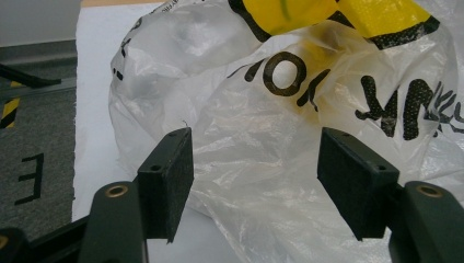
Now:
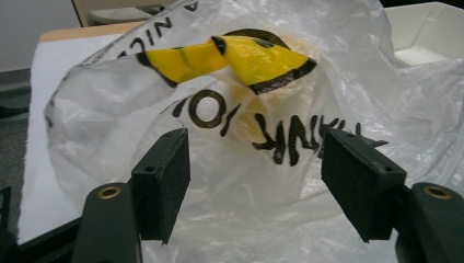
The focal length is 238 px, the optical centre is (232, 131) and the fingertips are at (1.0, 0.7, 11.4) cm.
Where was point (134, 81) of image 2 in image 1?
[216, 32]
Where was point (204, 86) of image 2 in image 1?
[279, 49]
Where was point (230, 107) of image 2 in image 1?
[311, 74]
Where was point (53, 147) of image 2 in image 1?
[115, 104]
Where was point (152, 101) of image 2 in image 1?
[230, 59]
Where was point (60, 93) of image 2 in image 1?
[134, 42]
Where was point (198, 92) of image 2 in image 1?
[275, 55]
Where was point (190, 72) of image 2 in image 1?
[285, 25]
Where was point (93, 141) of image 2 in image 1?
[161, 100]
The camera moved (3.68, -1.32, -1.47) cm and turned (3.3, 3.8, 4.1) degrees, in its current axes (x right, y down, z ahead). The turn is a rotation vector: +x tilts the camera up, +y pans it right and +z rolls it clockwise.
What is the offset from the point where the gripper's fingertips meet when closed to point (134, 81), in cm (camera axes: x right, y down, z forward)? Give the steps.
Match in image 1: (216, 32)
Lens distortion: small
Without the rotation = (216, 32) rotated by (-3.3, -3.8, -4.1) degrees = (194, 49)
Disparity in x = 194 − 134 = 60 px
Pixels from centre = 194 − 232 = -38 px
Depth = (focal length × move right − pixels from centre × move ahead) ÷ disparity = (238 × 3.68 − (-38) × (-1.47)) ÷ 60 = (875.84 − 55.86) ÷ 60 = 819.98 ÷ 60 = 13.7 cm
Right of the camera = (x − centre x) × depth ÷ focal length = (134 − 232) × 13.7 ÷ 238 = -5.6 cm
Down from the camera = (y − centre y) × depth ÷ focal length = (81 − 131) × 13.7 ÷ 238 = -2.9 cm
From the fingertips = (right, down, depth) − fingertips = (-5.6, -2.9, 13.7) − (1.0, 0.7, 11.4) = (-6.6, -3.6, 2.3) cm
Would the fingertips close on that exact spot? no
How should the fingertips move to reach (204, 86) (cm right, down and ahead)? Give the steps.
Match in image 1: (279, 49)
Lens distortion: small
Without the rotation = (279, 49) rotated by (-3.3, -3.8, -4.1) degrees = (257, 62)
Disparity in x = 257 − 204 = 53 px
Pixels from centre = 257 − 232 = 25 px
Depth = (focal length × move right − pixels from centre × move ahead) ÷ disparity = (238 × 3.68 − 25 × (-1.47)) ÷ 53 = (875.84 − (-36.75)) ÷ 53 = 912.59 ÷ 53 = 17.2 cm
Right of the camera = (x − centre x) × depth ÷ focal length = (204 − 232) × 17.2 ÷ 238 = -2.0 cm
Down from the camera = (y − centre y) × depth ÷ focal length = (86 − 131) × 17.2 ÷ 238 = -3.3 cm
From the fingertips = (right, down, depth) − fingertips = (-2.0, -3.3, 17.2) − (1.0, 0.7, 11.4) = (-3.0, -4.0, 5.8) cm
Would the fingertips close on that exact spot? no
